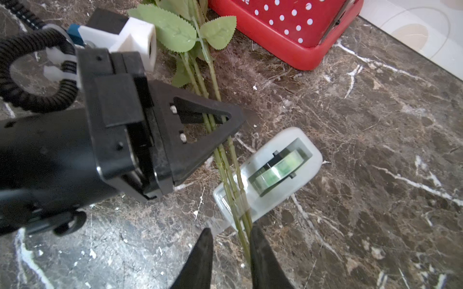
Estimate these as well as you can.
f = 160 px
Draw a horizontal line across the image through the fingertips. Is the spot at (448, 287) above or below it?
below
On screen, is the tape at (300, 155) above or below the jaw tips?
above
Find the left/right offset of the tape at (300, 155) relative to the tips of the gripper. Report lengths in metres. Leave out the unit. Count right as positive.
+0.070
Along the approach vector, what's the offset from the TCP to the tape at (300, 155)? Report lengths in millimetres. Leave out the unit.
80
